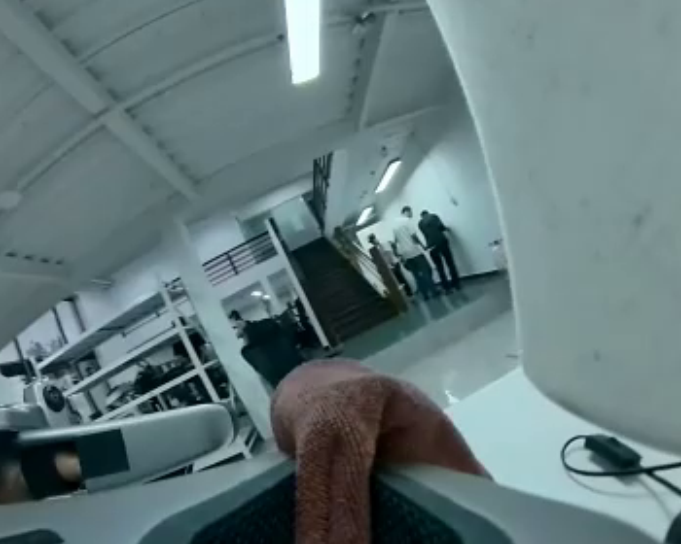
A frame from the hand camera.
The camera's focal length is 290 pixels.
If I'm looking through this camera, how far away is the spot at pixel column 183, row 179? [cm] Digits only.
271.8
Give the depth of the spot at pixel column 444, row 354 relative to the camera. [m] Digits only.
2.877
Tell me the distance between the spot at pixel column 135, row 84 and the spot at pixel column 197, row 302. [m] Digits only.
2.069
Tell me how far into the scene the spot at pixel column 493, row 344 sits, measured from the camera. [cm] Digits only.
249.9
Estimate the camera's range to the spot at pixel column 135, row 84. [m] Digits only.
1.589
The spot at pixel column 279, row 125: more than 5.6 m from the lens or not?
No
